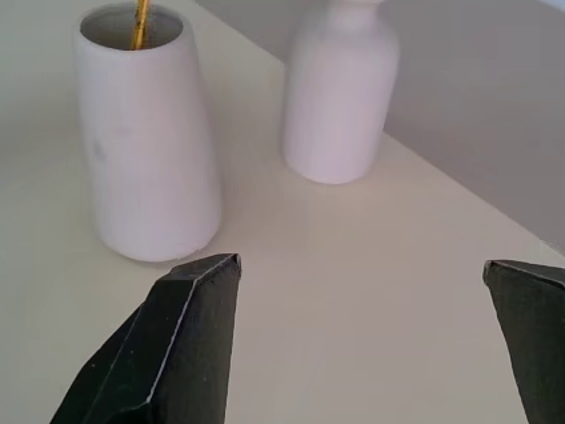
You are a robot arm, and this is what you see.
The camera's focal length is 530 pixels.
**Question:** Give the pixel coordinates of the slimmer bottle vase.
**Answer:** (340, 88)

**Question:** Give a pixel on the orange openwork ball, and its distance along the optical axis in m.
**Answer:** This photo doesn't show any orange openwork ball.

